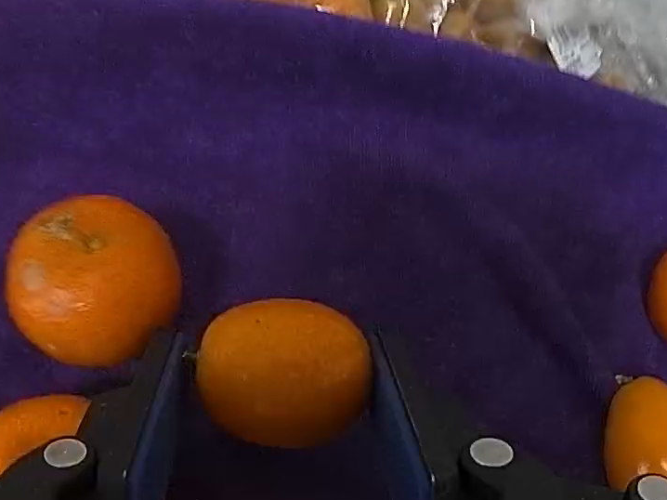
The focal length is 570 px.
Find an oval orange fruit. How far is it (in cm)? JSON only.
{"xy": [282, 373], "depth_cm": 10.0}
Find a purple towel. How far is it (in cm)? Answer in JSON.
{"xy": [333, 131], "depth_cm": 18.3}
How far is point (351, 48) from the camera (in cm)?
17.4
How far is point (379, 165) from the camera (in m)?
0.182
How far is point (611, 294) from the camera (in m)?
0.172
